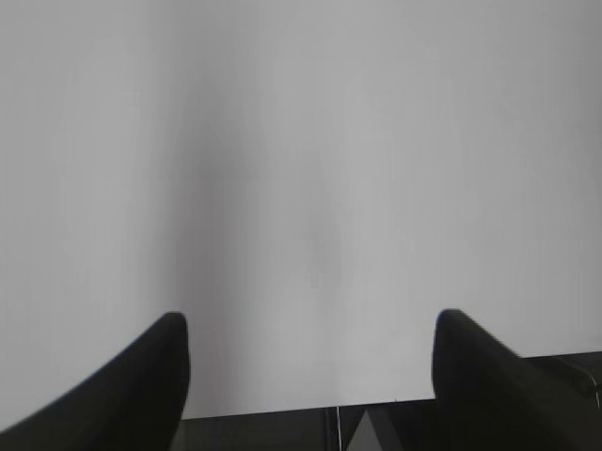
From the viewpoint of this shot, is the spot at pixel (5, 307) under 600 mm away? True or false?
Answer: true
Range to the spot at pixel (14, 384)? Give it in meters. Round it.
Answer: It's 0.37 m away.
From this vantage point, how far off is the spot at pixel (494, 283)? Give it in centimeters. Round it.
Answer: I'd estimate 34 cm.
